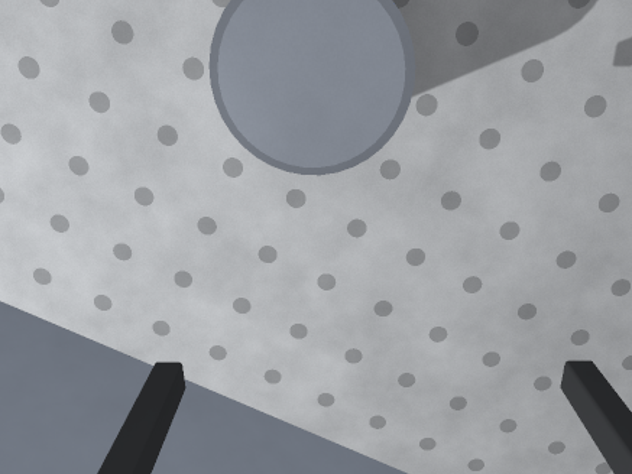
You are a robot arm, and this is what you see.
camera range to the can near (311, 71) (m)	0.182
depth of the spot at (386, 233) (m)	0.320
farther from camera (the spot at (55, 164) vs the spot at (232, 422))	spot at (232, 422)
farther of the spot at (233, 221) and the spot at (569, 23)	spot at (233, 221)
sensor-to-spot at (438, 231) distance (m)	0.318
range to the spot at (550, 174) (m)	0.301
